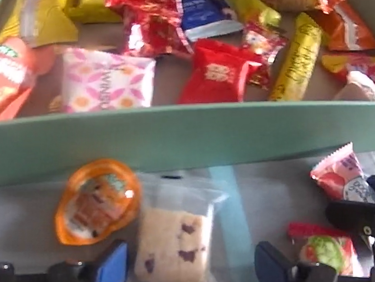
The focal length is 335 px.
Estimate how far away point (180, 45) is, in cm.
22.8
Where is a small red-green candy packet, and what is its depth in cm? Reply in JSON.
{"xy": [322, 254], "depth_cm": 16.6}
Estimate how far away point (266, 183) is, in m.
0.201
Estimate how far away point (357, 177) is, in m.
0.198
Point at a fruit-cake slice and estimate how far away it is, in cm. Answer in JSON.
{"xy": [176, 254], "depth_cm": 15.2}
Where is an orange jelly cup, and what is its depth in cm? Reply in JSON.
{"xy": [98, 208], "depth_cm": 16.1}
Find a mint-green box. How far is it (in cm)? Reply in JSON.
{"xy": [143, 148], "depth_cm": 17.0}
